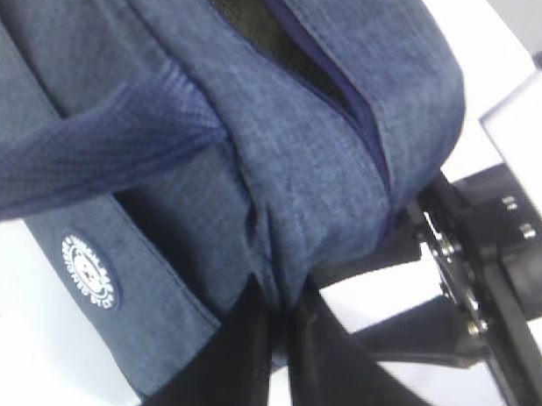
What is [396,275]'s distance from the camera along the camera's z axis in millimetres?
335

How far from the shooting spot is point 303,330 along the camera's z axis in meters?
0.088

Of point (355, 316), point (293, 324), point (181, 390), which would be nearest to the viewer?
point (181, 390)

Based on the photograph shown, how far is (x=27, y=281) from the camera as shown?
234 mm

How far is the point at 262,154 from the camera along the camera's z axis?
0.101 metres

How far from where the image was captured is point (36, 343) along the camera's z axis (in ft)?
0.738

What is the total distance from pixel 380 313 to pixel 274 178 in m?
0.245

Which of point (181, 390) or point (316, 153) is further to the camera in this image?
point (316, 153)

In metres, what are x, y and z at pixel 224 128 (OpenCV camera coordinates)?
(-0.011, -0.018, 0.104)

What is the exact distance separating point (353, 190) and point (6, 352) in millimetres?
203

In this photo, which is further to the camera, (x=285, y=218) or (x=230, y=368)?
(x=285, y=218)

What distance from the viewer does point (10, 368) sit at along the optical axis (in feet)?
0.713

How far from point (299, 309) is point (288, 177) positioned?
0.030 meters

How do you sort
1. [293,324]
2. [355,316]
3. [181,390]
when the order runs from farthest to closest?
[355,316] → [293,324] → [181,390]

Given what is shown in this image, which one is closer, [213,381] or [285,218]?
[213,381]

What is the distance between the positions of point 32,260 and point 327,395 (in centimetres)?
22.1

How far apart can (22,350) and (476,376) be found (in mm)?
302

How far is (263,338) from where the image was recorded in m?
0.085

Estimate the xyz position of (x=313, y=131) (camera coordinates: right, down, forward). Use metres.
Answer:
(0.011, -0.018, 0.106)

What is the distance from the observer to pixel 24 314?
228mm

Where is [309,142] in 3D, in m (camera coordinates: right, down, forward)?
(0.009, -0.015, 0.105)

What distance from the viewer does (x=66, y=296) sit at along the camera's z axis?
0.238 metres
